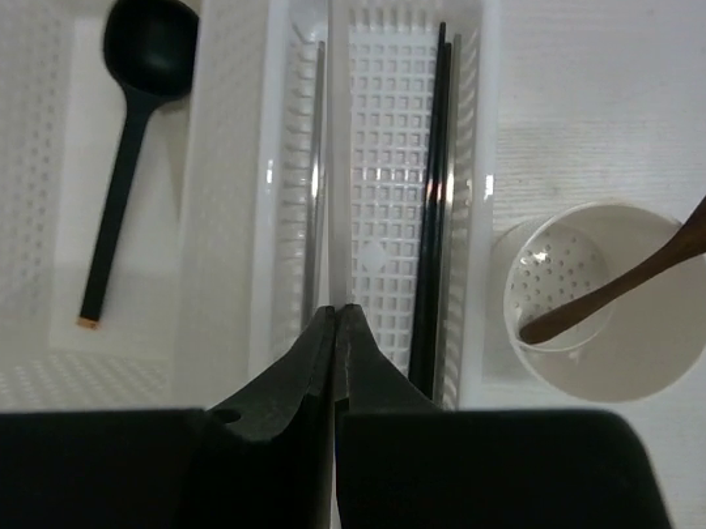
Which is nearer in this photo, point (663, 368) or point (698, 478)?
point (663, 368)

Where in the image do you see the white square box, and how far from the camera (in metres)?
[17,365], 0.262 metres

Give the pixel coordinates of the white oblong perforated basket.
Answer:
(475,13)

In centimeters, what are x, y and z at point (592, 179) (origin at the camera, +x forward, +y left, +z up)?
(26.3, -12.4, 4.4)

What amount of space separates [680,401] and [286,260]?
21.6 centimetres

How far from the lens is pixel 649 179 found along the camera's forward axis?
0.260m

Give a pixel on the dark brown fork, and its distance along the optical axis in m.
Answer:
(658, 261), 0.187 m

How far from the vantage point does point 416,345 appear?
0.886 ft

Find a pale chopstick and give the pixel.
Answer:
(335, 90)

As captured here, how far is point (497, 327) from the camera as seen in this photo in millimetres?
267

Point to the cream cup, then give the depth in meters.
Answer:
(671, 365), 0.191 meters

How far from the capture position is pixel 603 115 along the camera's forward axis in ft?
0.857

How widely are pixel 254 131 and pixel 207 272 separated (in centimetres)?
7.6

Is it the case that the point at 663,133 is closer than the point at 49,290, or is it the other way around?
the point at 663,133

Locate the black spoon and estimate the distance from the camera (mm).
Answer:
[135,131], 242 mm

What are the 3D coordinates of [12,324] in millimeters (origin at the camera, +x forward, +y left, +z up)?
(259, 170, -30)

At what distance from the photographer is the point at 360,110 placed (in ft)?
0.886

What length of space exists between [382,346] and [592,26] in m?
0.199

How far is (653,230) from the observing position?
7.70 inches

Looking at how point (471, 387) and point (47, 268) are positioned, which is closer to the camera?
point (471, 387)

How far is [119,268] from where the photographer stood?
0.284 metres

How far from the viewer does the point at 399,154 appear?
0.891ft

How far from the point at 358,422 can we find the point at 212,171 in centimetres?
18.6
